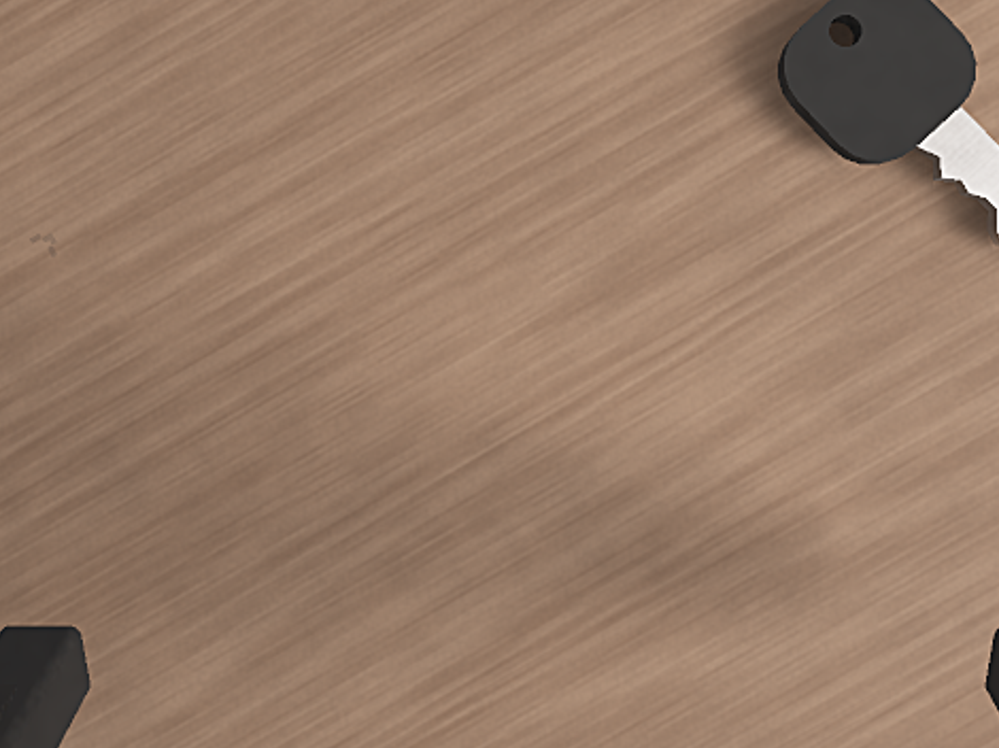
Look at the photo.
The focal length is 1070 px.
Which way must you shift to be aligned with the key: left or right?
Right.

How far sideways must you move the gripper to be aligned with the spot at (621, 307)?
11 millimeters to the right.

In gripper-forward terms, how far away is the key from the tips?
About 35 millimeters.

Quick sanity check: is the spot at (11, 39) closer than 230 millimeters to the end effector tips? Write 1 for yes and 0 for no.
1

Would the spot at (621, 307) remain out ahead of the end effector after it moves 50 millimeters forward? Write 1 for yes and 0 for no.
0

